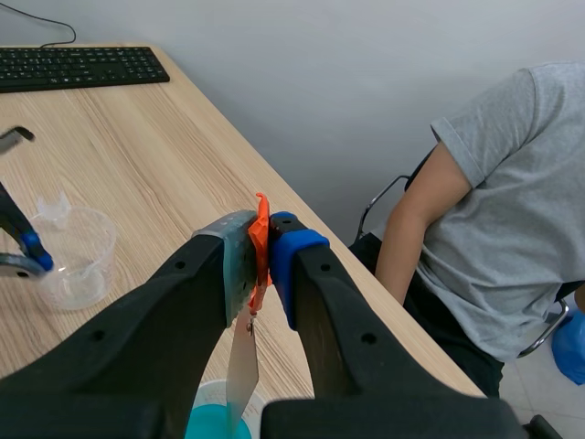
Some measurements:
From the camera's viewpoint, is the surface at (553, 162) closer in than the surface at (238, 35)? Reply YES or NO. YES
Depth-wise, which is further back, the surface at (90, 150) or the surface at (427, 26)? surface at (427, 26)
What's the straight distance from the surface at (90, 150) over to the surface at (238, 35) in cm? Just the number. 43.4
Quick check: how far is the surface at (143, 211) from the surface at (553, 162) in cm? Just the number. 66.1
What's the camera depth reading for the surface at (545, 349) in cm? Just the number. 159.9
